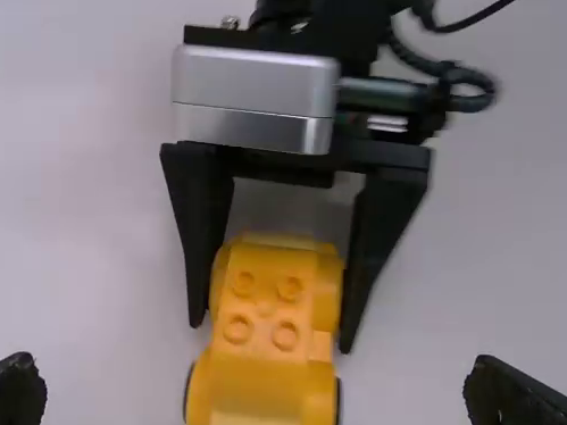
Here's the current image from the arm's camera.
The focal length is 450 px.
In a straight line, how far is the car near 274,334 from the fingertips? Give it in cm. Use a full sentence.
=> The car near 274,334 is located 6.7 centimeters from the end effector's fingertips.
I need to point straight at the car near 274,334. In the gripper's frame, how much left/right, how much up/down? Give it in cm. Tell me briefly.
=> Go 0.8 centimeters to the right and 3.6 centimeters down.
